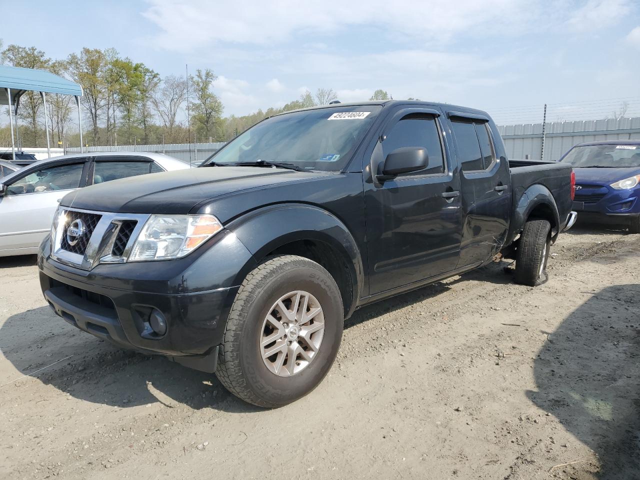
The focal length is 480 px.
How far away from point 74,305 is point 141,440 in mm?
835

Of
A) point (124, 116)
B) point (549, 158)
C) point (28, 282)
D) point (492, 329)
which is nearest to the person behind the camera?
point (492, 329)

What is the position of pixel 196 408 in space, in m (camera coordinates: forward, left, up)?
(2.84, 0.73, -1.00)

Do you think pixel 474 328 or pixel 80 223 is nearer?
pixel 80 223

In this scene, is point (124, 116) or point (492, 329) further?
point (124, 116)

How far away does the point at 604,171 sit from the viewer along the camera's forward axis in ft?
30.2

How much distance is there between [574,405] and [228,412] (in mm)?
2018

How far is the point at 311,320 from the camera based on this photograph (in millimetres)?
2918

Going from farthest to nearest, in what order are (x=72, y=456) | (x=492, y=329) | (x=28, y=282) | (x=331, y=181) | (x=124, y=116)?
(x=124, y=116) → (x=28, y=282) → (x=492, y=329) → (x=331, y=181) → (x=72, y=456)

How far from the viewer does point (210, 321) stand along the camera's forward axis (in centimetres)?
241

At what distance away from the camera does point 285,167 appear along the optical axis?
3396 mm

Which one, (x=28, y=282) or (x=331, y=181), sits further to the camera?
(x=28, y=282)

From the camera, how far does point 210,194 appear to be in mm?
2611

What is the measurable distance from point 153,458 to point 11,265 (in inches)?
224

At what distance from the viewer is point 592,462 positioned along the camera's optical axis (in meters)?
2.29

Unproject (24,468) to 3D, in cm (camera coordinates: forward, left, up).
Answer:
(231, 142, -110)

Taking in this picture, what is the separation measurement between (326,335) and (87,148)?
25.2 meters

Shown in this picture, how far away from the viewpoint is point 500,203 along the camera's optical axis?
4.61 metres

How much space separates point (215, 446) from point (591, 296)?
13.8 ft

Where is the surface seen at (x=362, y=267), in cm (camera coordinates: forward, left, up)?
(323, -29, -18)

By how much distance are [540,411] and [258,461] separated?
1623 mm

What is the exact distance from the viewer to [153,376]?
3.24 meters

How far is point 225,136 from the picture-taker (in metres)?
37.0
